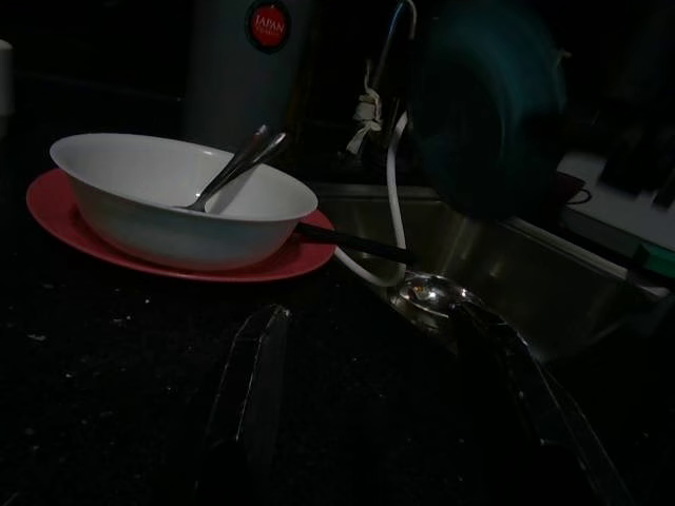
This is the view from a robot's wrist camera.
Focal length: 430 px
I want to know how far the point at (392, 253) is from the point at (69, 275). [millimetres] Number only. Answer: 207
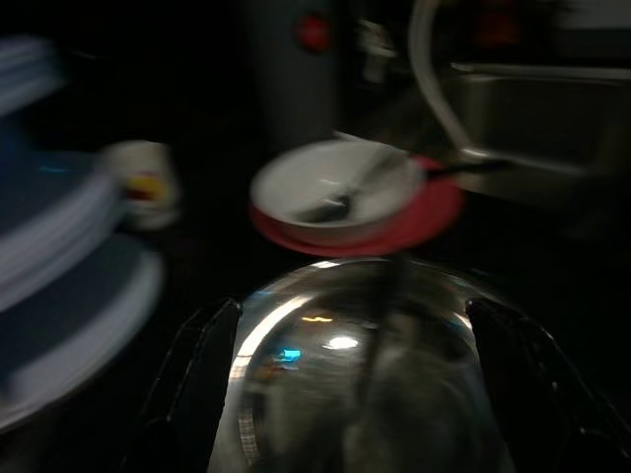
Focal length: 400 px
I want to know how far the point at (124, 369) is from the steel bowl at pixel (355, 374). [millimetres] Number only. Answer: 190
